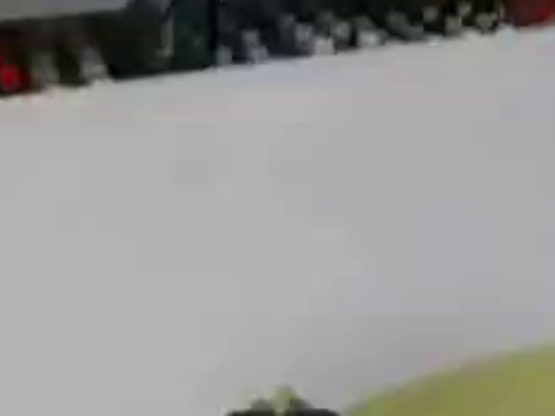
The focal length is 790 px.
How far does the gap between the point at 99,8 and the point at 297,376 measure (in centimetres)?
83.1

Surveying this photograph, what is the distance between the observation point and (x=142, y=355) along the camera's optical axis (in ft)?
1.098

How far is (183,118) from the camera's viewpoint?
0.539 meters

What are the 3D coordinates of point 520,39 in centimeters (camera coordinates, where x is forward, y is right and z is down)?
(72.1, 21.5, -15.0)

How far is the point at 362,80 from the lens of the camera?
24.30 inches

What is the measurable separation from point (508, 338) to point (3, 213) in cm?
26.6

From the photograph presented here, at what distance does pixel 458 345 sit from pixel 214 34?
2.522ft

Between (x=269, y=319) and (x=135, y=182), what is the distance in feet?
0.472

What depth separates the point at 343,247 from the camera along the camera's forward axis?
41.7cm

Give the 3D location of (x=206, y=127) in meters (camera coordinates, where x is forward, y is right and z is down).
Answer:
(0.530, -0.048, -0.053)

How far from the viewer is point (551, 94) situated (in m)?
0.616

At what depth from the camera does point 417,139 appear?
532mm

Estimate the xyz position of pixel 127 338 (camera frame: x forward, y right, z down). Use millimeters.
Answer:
(343, -66, 57)

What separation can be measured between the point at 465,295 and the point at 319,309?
0.242 feet

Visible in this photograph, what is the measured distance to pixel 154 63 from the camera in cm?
107.1

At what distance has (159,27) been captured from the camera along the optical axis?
3.384ft

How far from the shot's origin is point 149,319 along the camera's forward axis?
0.355 metres
